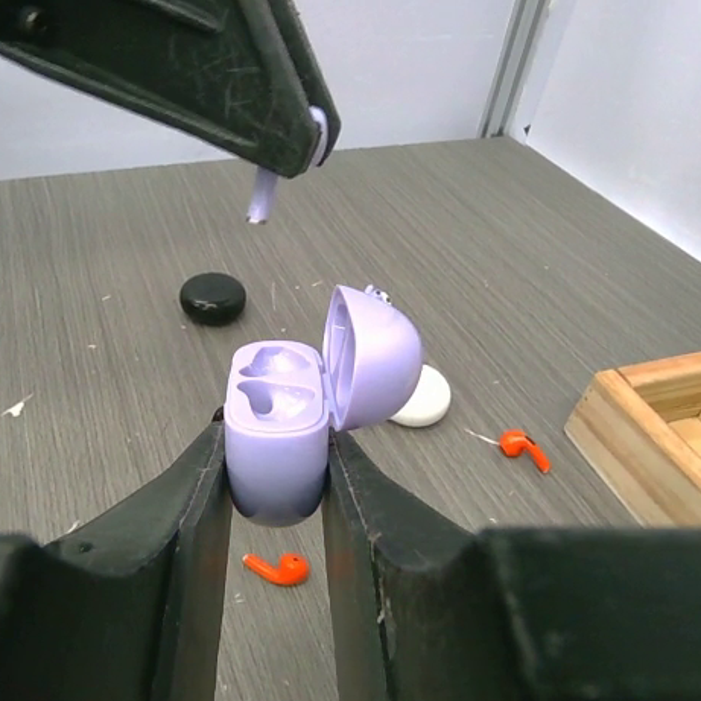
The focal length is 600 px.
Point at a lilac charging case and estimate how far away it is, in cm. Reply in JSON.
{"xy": [288, 393], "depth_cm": 11.8}
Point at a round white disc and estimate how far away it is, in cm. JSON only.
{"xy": [426, 408], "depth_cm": 37.1}
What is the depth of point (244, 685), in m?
0.259
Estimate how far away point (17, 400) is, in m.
0.372
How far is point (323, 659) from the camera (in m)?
0.270
